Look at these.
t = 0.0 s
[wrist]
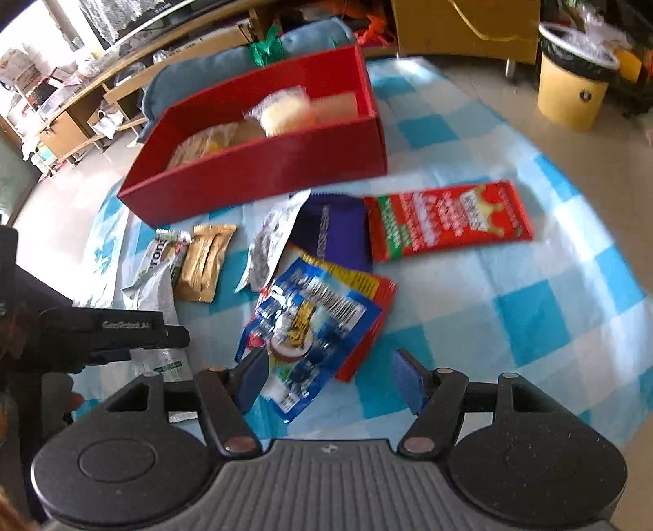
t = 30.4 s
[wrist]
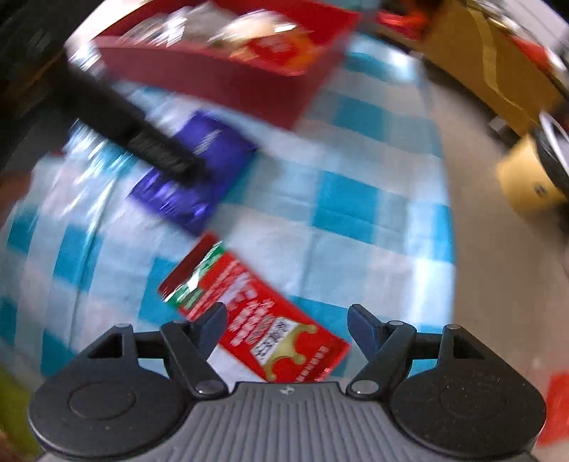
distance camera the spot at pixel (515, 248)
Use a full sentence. The camera is separated from the spot at pixel (515, 248) by 595 millimetres.
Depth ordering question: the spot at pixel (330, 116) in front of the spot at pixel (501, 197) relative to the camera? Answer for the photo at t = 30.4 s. Yes
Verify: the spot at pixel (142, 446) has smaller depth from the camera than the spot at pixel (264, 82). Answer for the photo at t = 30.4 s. Yes
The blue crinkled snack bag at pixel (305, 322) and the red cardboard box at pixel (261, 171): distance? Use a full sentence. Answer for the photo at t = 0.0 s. The red cardboard box at pixel (261, 171) lies at a distance from the blue crinkled snack bag at pixel (305, 322) of about 152 millimetres.
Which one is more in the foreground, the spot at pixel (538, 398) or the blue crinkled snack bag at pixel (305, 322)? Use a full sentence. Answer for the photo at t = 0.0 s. Of the spot at pixel (538, 398) and the blue crinkled snack bag at pixel (305, 322), the camera is closer to the spot at pixel (538, 398).
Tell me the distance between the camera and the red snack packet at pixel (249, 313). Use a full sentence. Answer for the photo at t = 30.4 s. From where the picture was taken, the red snack packet at pixel (249, 313) is about 192 millimetres away.
